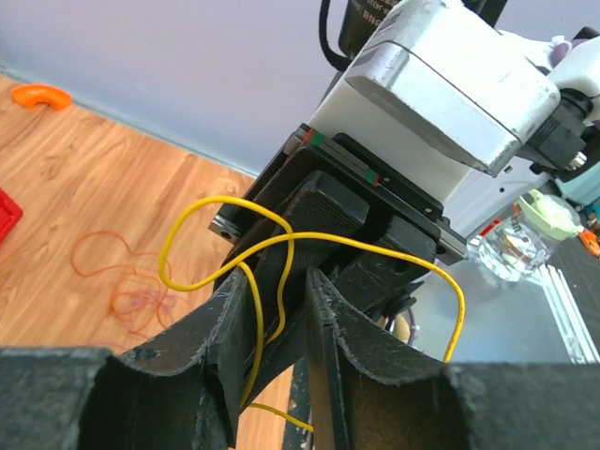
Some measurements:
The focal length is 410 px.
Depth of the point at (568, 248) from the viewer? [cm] 293.4 cm or so.
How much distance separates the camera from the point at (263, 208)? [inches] Roughly 5.9 in from the viewpoint.
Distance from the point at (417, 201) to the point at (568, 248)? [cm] That's roughly 334.7 cm.
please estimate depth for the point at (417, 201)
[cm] I'd say 15.2 cm.
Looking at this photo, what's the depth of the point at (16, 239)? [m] 0.502 m, roughly.
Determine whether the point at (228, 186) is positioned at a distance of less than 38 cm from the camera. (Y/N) N
